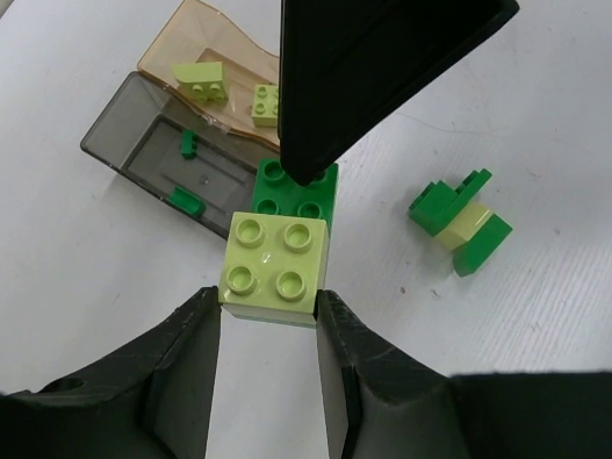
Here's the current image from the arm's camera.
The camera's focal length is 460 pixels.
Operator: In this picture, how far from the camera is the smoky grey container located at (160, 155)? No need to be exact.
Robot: 425 mm
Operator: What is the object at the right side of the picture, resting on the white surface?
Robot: It is a small stack of toy building bricks.
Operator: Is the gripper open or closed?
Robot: The gripper is closed on something it is holding between its fingers.
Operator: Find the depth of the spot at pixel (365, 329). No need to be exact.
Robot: 104 mm
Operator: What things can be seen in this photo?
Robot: Toy bricks, two containers, black gripper parts, white surface
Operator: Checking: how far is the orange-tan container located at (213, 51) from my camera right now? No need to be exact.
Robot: 448 mm
